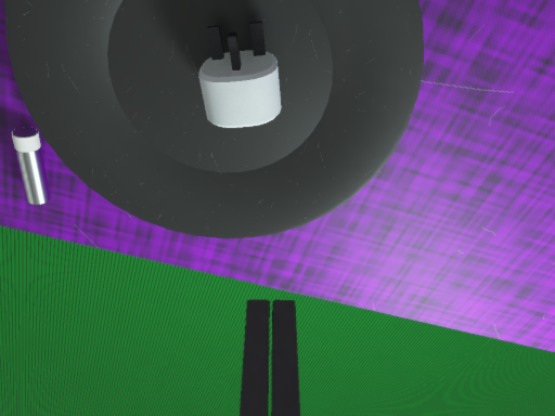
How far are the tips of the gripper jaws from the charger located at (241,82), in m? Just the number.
0.116

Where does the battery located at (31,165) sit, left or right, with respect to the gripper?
left

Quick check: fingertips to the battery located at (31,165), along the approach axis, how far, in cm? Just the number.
14.0

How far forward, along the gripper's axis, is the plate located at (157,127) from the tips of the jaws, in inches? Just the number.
5.9

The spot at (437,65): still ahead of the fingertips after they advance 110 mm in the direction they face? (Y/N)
Y.

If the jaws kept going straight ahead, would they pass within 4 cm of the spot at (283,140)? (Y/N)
Y.

